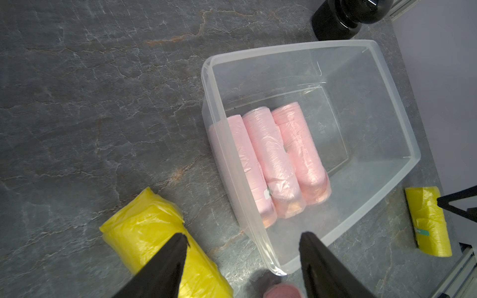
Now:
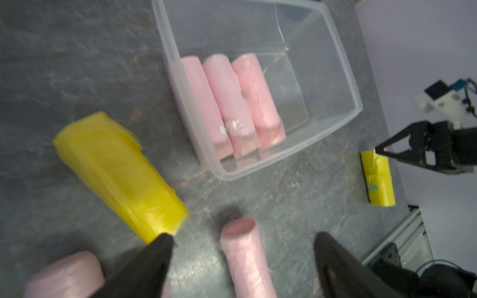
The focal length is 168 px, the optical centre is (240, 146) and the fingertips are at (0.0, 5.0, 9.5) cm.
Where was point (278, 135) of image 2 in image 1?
[325, 192]
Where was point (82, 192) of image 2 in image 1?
[123, 269]
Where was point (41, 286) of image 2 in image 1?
out of view
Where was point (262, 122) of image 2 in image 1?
[306, 179]
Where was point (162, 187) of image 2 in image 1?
[206, 269]
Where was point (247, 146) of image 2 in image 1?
[292, 210]
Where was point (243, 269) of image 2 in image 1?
out of view
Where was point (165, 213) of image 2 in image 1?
out of view
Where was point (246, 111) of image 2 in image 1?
[290, 168]
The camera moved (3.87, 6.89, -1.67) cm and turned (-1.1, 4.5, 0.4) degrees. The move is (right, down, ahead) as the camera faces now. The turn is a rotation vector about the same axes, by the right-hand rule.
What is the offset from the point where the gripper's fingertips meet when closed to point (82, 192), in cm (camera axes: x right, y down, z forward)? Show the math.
Match in image 1: (123, 269)
Lens distortion: small
Without the rotation = (123, 269) rotated by (1.1, -4.5, -0.4) degrees = (105, 272)
Shift in y = 272 − 192 = 80 px
Pixels from centre = 272 − 146 = 126 px
Depth = (focal length × move down − pixels from centre × move ahead) ÷ shift = (168 × 6.89 − 126 × (-1.67)) ÷ 80 = (1157.52 − (-210.42)) ÷ 80 = 1367.94 ÷ 80 = 17.1 cm
Right of the camera ≈ -16.1 cm
Down from the camera ≈ 4.4 cm
Offset = (right, down, depth) − fingertips = (-16.1, 4.4, 17.1) − (0.0, 5.0, 9.5) = (-16.1, -0.6, 7.6) cm
Between the fingers? no
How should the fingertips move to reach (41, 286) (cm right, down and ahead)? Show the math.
Match in image 1: out of view, so can't triangulate
Depth ≈ 13.1 cm
Right of the camera ≈ -15.6 cm
Down from the camera ≈ 10.3 cm
Offset = (right, down, depth) − fingertips = (-15.6, 10.3, 13.1) − (0.0, 5.0, 9.5) = (-15.6, 5.3, 3.6) cm
Between the fingers? no
